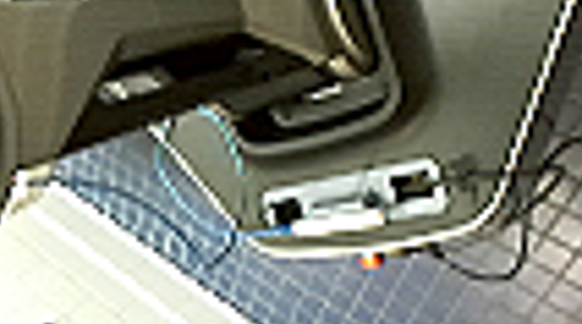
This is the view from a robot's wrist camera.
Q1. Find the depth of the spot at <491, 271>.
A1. It's about 0.847 m away.

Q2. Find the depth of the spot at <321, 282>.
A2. It's about 1.054 m away.

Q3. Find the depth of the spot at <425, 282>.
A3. It's about 0.932 m away.

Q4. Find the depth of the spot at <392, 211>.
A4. It's about 0.505 m away.

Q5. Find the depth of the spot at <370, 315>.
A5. It's about 1.029 m away.

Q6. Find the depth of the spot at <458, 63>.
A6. It's about 0.433 m away.

